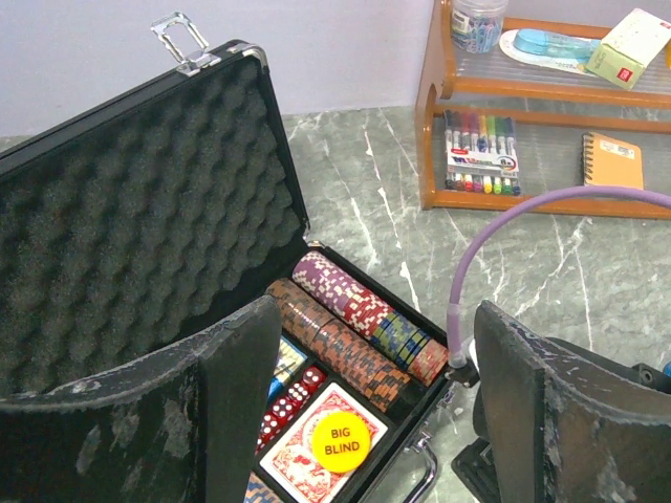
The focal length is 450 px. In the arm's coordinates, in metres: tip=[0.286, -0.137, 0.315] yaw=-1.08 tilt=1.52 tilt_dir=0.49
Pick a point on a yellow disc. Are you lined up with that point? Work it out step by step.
Yellow disc: at (342, 437)
Spot straight below the gripper: (346, 471)
Error right in the image: about -0.006 m
Error up in the image: about 0.026 m
Image right, in the arm's axes = (cos(yaw), sin(yaw)) = (cos(-1.08), sin(-1.08)) = (0.471, -0.882)
Image up, in the arm's axes = (-sin(yaw), cos(yaw)) = (0.882, 0.471)
Move = error right * image right + error up * image up = -0.006 * (0.471, -0.882) + 0.026 * (0.882, 0.471) = (0.020, 0.018) m
Goal = tip + move = (0.286, -0.137) + (0.020, 0.018) = (0.306, -0.119) m
Length of the move = sqrt(0.020^2 + 0.018^2) = 0.027 m
Lined up (within 0.02 m)? 0.027 >= 0.02, so no
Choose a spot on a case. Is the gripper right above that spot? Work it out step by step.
Case: at (132, 222)
Spot straight below the gripper: (346, 471)
Error right in the image: about -0.172 m
Error up in the image: about 0.137 m
Image right, in the arm's axes = (cos(yaw), sin(yaw)) = (cos(-1.08), sin(-1.08)) = (0.471, -0.882)
Image up, in the arm's axes = (-sin(yaw), cos(yaw)) = (0.882, 0.471)
Move = error right * image right + error up * image up = -0.172 * (0.471, -0.882) + 0.137 * (0.882, 0.471) = (0.040, 0.216) m
Goal = tip + move = (0.286, -0.137) + (0.040, 0.216) = (0.326, 0.079) m
Length of the move = sqrt(0.040^2 + 0.216^2) = 0.220 m
Lined up (within 0.02 m)? 0.220 >= 0.02, so no
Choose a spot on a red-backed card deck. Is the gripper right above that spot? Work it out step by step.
Red-backed card deck: at (305, 479)
Spot straight below the gripper: (346, 471)
Error right in the image: about -0.032 m
Error up in the image: about -0.005 m
Image right, in the arm's axes = (cos(yaw), sin(yaw)) = (cos(-1.08), sin(-1.08)) = (0.471, -0.882)
Image up, in the arm's axes = (-sin(yaw), cos(yaw)) = (0.882, 0.471)
Move = error right * image right + error up * image up = -0.032 * (0.471, -0.882) + (-0.005) * (0.882, 0.471) = (-0.019, 0.026) m
Goal = tip + move = (0.286, -0.137) + (-0.019, 0.026) = (0.267, -0.111) m
Length of the move = sqrt((-0.019)^2 + 0.026^2) = 0.032 m
Lined up (within 0.02 m)? 0.032 >= 0.02, so no
